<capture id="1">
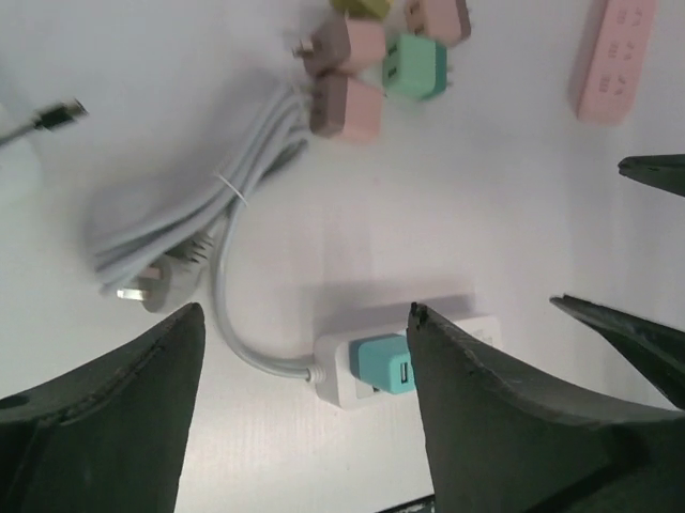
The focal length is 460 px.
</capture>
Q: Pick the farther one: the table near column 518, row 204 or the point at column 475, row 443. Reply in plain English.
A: Of the two, the table near column 518, row 204 and the point at column 475, row 443, the farther is the table near column 518, row 204.
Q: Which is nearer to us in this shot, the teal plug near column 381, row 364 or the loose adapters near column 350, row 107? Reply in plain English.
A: When the teal plug near column 381, row 364 and the loose adapters near column 350, row 107 are compared by distance to the camera, the closer is the teal plug.
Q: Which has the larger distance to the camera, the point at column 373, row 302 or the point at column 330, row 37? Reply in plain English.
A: Between the point at column 330, row 37 and the point at column 373, row 302, the one that lies farther from the camera is the point at column 373, row 302.
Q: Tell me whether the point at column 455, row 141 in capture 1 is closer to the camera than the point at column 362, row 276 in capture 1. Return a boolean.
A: False
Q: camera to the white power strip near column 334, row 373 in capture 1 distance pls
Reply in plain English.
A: The white power strip near column 334, row 373 in capture 1 has a depth from the camera of 31.4 cm.
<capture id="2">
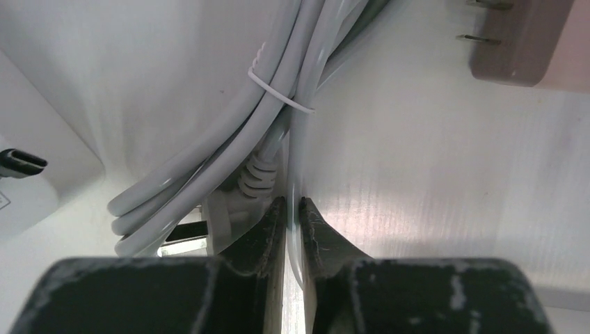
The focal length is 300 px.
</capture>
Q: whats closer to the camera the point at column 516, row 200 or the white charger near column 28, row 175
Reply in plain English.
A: Of the point at column 516, row 200 and the white charger near column 28, row 175, nearest the camera position is the white charger near column 28, row 175.
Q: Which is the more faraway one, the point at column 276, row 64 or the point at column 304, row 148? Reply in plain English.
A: Checking the point at column 276, row 64 against the point at column 304, row 148, the farther from the camera turns out to be the point at column 304, row 148.
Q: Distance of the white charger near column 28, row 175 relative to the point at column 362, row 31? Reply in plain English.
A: From the point at column 362, row 31 to the white charger near column 28, row 175 it is 12.7 cm.
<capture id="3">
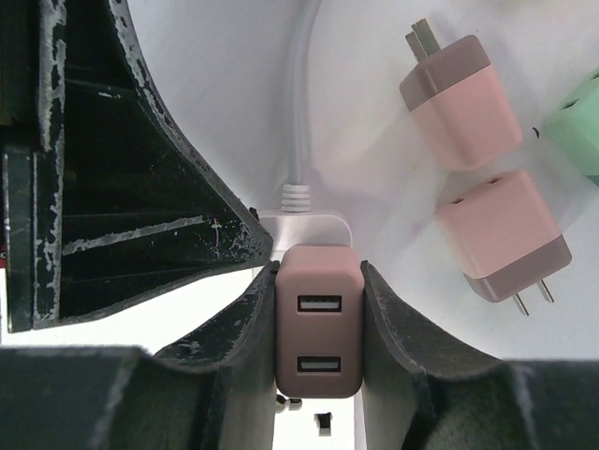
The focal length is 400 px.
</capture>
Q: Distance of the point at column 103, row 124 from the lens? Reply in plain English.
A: From where the picture was taken, the point at column 103, row 124 is about 9.6 cm away.
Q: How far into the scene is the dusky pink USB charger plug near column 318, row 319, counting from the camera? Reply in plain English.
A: The dusky pink USB charger plug near column 318, row 319 appears at a camera distance of 10.8 cm.
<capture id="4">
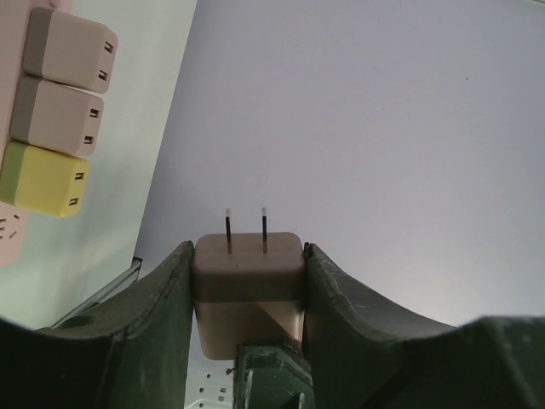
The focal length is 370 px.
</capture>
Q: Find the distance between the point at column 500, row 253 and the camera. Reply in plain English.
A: From the lens, the point at column 500, row 253 is about 78.4 cm away.
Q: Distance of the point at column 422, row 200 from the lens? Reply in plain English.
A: Measured from the camera, the point at column 422, row 200 is 77.1 cm away.
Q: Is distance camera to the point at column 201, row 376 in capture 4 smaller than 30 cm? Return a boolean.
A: False
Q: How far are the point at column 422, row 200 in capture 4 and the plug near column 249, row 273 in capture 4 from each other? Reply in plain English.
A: The straight-line distance between the point at column 422, row 200 in capture 4 and the plug near column 249, row 273 in capture 4 is 72.1 cm.
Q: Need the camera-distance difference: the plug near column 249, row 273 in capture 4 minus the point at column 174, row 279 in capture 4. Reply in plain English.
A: Relative to the camera, the plug near column 249, row 273 in capture 4 is deeper than the point at column 174, row 279 in capture 4 by 2.3 cm.
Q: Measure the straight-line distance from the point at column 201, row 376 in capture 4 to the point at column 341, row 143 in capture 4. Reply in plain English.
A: The point at column 201, row 376 in capture 4 and the point at column 341, row 143 in capture 4 are 50.8 cm apart.
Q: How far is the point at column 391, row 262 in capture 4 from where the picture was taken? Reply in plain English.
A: The camera depth at the point at column 391, row 262 in capture 4 is 78.0 cm.
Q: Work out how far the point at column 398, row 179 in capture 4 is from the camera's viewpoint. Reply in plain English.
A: The distance between the lens and the point at column 398, row 179 in capture 4 is 76.5 cm.
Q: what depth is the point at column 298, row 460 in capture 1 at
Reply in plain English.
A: The depth of the point at column 298, row 460 in capture 1 is 32.3 cm.
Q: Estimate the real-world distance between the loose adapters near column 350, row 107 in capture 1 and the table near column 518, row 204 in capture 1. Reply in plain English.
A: Going straight from the loose adapters near column 350, row 107 in capture 1 to the table near column 518, row 204 in capture 1 covers 21.1 cm.
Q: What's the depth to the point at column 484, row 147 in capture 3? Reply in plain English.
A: Looking through the camera, the point at column 484, row 147 in capture 3 is about 13.9 cm away.
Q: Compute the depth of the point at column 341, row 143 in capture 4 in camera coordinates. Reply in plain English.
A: The camera's distance to the point at column 341, row 143 in capture 4 comes out to 75.5 cm.
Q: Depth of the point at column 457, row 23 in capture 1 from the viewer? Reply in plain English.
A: From where the picture was taken, the point at column 457, row 23 in capture 1 is about 38.1 cm away.
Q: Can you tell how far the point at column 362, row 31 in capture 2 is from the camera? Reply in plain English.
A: Along the camera's viewing axis, the point at column 362, row 31 in capture 2 is 12.5 cm out.
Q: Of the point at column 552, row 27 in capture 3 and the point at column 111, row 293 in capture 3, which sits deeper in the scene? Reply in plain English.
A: Of the two, the point at column 552, row 27 in capture 3 and the point at column 111, row 293 in capture 3, the farther is the point at column 552, row 27 in capture 3.
